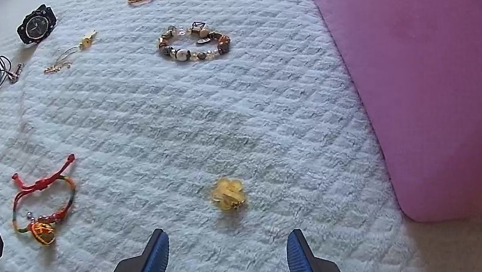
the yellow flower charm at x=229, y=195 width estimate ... 2 centimeters
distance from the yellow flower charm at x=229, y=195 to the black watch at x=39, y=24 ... 40 centimeters
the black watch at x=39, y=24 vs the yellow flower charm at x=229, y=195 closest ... the yellow flower charm
